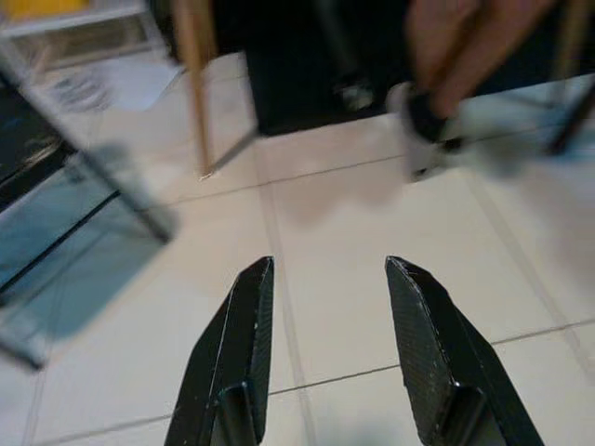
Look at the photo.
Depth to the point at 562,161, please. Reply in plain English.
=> From the viewpoint of this photo, the point at 562,161 is 98.1 cm away.
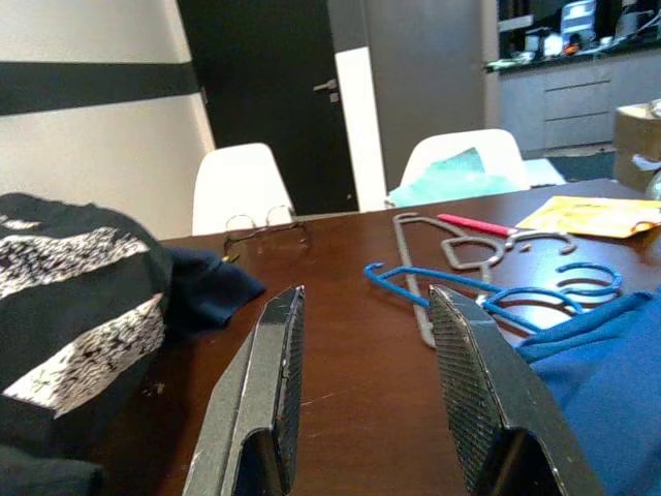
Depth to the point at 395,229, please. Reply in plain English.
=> From the viewpoint of this photo, the point at 395,229 is 59.4 cm away.
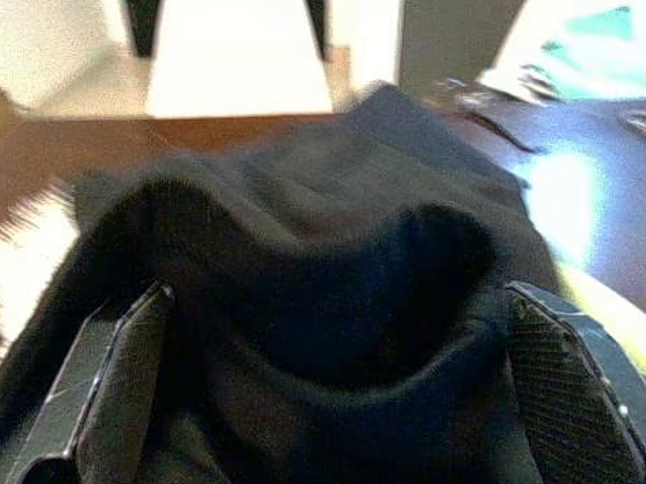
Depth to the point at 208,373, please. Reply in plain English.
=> From the viewpoint of this photo, the point at 208,373 is 10.6 cm away.
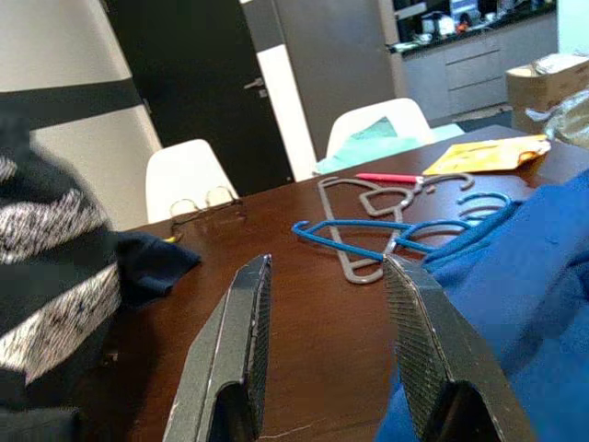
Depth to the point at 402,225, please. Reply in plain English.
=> From the viewpoint of this photo, the point at 402,225 is 39.8 cm away.
